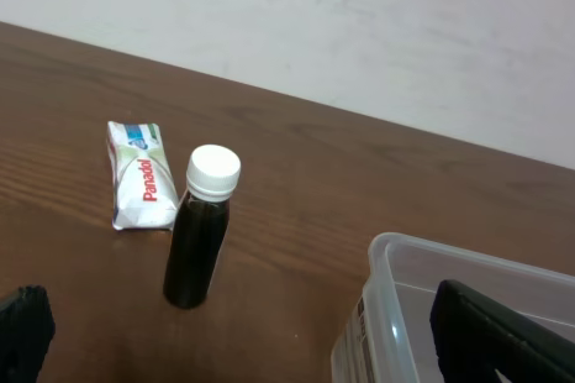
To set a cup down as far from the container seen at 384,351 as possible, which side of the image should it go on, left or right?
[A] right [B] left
[B] left
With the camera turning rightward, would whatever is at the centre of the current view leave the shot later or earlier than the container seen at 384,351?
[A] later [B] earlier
[B] earlier
